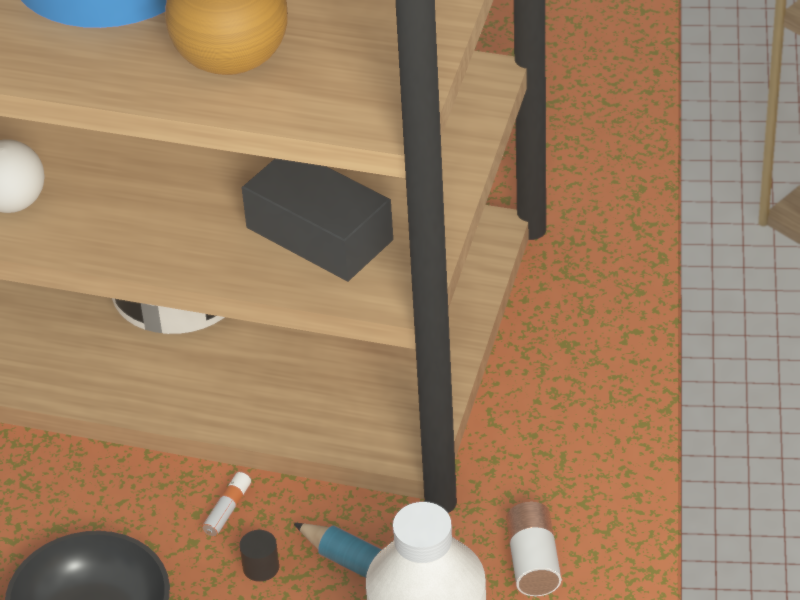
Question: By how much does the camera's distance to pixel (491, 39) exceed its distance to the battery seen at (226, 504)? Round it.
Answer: Measured from the camera, pixel (491, 39) sits behind the battery seen at (226, 504) by 1ft.

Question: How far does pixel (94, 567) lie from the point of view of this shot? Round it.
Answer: Measured from the camera, pixel (94, 567) is 5ft away.

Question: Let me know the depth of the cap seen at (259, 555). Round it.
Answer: From where the picture was taken, the cap seen at (259, 555) is about 5ft away.

